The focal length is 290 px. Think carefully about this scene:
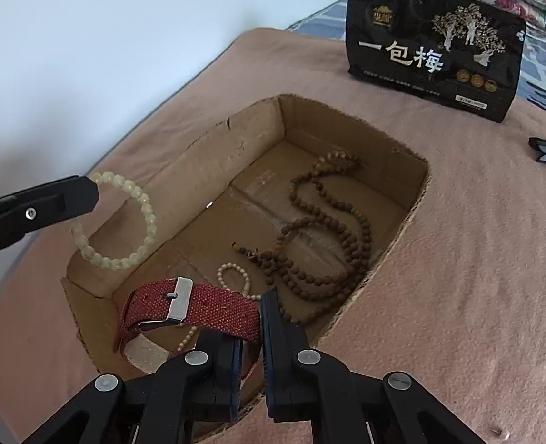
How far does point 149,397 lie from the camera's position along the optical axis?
0.06 metres

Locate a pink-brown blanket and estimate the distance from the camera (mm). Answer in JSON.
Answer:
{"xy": [472, 265], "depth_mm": 205}

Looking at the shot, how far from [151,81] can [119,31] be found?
0.10 metres

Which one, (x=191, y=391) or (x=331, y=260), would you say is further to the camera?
(x=331, y=260)

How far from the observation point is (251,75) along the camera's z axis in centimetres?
41.1

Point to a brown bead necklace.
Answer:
[320,237]

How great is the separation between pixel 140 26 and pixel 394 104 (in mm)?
367

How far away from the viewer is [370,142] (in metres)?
0.23

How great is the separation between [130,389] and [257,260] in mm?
172

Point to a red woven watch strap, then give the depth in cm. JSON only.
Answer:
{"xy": [192, 303], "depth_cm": 8.9}

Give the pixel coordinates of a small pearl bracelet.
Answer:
(234, 275)

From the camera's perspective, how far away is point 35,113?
0.26 metres

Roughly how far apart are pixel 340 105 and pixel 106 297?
1.099 ft

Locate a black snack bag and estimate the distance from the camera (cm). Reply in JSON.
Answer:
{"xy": [433, 46], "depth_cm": 27.4}

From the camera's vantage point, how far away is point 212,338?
8.7cm

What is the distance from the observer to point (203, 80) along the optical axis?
42.2 centimetres

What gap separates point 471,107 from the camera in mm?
299

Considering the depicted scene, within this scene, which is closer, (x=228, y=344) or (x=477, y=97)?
(x=228, y=344)

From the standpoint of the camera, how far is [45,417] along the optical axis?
0.17 metres

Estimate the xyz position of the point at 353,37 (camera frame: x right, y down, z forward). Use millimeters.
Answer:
(108, -237, 316)

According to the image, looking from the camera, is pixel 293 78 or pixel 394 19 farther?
pixel 293 78

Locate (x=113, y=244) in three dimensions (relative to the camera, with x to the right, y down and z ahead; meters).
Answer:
(-0.133, 0.018, 0.219)
